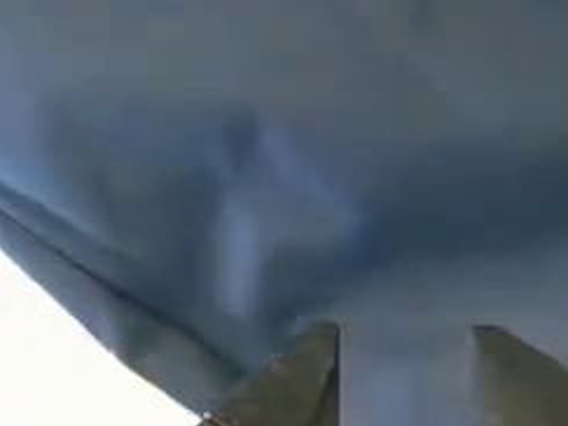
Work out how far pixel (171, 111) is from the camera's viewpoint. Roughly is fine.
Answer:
~10 inches
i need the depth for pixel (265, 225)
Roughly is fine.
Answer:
~10 inches
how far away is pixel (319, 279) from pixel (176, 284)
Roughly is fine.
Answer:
~2 inches
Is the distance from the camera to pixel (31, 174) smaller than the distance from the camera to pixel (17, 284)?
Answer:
yes
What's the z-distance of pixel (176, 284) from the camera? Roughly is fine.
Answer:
~10 inches
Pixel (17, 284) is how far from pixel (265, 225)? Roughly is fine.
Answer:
~6 inches
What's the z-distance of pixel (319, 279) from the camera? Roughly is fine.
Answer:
~10 inches
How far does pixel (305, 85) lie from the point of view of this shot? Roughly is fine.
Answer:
~9 inches
